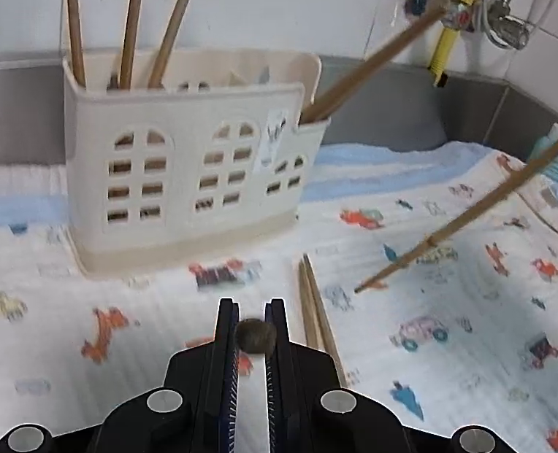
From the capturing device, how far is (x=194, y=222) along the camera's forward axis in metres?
0.319

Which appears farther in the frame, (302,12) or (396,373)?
(302,12)

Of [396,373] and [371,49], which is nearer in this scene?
[396,373]

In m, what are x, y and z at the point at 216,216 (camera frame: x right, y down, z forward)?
(-0.045, -0.007, 0.327)

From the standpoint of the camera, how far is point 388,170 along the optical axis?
0.533m

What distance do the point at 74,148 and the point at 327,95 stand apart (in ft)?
0.582

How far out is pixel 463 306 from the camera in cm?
37.2

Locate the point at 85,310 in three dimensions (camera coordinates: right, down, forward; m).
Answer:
(-0.128, 0.057, 0.277)

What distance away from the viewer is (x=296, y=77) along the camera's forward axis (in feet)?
1.165

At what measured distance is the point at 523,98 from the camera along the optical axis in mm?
610

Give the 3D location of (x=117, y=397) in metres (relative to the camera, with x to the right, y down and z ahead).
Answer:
(-0.092, 0.101, 0.238)

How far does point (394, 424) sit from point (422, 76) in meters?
0.529

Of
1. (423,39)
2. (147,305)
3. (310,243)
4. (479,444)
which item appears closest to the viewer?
(479,444)

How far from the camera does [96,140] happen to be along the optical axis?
235mm

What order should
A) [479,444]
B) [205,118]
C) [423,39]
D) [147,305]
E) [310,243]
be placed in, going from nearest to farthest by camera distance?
[479,444], [205,118], [147,305], [310,243], [423,39]

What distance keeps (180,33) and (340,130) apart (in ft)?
0.732

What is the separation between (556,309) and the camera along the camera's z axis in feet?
1.305

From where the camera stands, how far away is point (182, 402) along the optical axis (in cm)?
7.9

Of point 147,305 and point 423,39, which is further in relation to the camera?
point 423,39

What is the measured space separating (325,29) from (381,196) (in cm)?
19.0

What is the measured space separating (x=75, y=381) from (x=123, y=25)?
0.940ft

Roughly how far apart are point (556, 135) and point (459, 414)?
0.441 metres

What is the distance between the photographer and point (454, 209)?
498 mm
